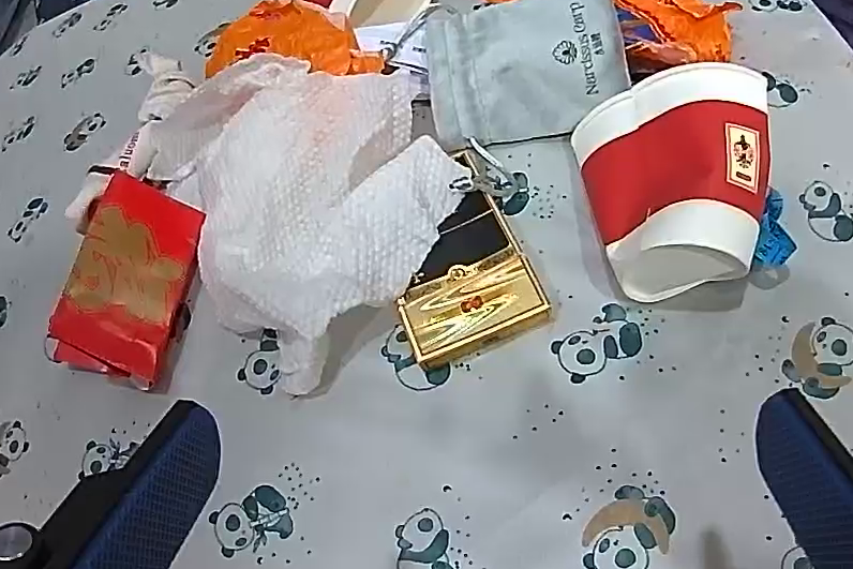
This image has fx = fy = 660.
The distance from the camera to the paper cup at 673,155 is 0.24 metres.
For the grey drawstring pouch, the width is 0.09 metres.
